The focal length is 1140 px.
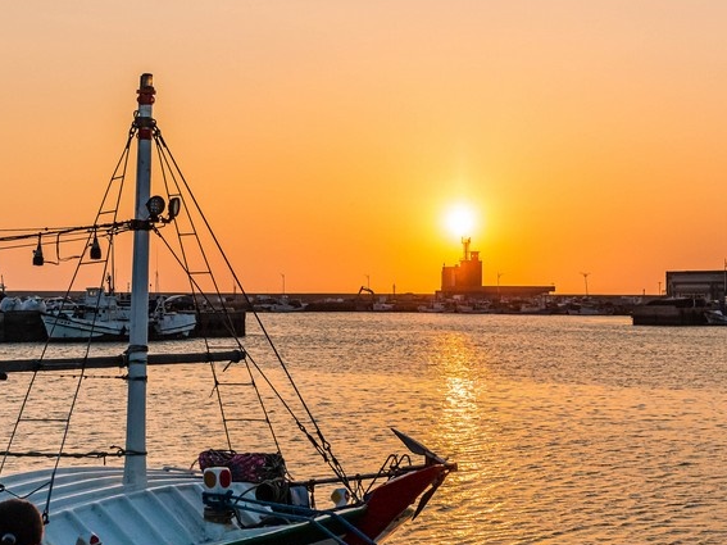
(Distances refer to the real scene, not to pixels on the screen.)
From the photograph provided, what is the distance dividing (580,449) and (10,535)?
1576 inches

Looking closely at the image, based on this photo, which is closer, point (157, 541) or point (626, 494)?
point (157, 541)

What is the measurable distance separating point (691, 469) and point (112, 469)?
27074 mm

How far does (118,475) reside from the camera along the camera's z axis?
46.2 ft

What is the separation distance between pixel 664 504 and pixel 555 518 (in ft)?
12.3

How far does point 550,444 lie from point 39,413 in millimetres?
25682

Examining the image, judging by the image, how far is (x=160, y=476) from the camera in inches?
561

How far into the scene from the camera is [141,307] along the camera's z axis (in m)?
13.0

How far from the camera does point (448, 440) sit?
47.4m

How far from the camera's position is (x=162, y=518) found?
12.7 meters

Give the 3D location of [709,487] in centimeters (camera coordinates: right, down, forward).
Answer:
(985, 616, 3368)

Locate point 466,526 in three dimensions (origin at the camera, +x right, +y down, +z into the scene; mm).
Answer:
(2453, 6140, 27902)

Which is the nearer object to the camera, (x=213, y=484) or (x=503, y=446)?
(x=213, y=484)

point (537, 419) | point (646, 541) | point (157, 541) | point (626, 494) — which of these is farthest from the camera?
point (537, 419)

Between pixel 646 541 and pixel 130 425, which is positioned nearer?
pixel 130 425

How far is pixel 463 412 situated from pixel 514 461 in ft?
64.4

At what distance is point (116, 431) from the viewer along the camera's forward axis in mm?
46544

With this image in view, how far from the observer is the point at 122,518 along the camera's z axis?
12.5m

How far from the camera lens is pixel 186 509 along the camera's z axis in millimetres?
13077

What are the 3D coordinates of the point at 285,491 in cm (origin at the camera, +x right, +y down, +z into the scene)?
(-93, 258, 1339)

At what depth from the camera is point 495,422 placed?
180ft

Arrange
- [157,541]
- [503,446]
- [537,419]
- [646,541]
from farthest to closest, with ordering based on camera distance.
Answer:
[537,419] → [503,446] → [646,541] → [157,541]

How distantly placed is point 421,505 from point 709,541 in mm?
14302
